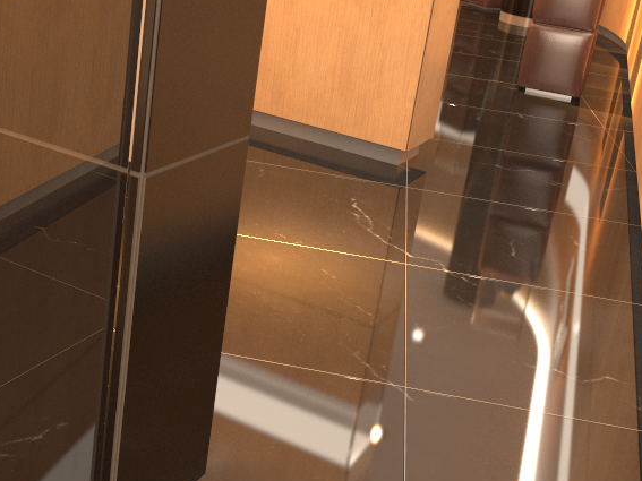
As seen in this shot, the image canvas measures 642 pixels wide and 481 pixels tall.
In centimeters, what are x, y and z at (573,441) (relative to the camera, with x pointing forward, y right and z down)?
(305, 74, 59)

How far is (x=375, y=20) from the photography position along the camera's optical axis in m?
5.14

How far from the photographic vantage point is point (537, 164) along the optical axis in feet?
19.0

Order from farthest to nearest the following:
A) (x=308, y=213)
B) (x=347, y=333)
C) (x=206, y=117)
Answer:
(x=308, y=213), (x=347, y=333), (x=206, y=117)

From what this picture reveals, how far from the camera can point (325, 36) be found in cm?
528

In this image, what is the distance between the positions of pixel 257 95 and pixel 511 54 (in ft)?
13.5

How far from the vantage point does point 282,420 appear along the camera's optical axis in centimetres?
290

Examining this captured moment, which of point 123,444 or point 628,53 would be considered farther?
point 628,53

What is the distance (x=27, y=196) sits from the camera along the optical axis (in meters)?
1.50

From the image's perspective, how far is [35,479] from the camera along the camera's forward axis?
179cm

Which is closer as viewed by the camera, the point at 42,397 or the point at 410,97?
the point at 42,397

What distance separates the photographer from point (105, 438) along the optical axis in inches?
81.8

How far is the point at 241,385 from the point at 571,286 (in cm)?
169

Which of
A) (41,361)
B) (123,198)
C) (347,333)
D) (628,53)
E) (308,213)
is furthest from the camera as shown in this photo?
(628,53)

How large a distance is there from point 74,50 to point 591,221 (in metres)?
3.85

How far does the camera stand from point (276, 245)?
4098mm

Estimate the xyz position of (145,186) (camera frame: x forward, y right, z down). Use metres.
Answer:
(1.87, -0.33, -0.10)

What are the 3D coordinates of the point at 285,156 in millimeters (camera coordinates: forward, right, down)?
(5225, -184, -437)

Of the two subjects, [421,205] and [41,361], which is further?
[421,205]

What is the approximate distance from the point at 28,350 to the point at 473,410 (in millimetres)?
1794

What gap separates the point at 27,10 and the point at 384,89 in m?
3.95

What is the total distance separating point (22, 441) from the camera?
169cm

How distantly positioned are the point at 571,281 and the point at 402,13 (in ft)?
5.51
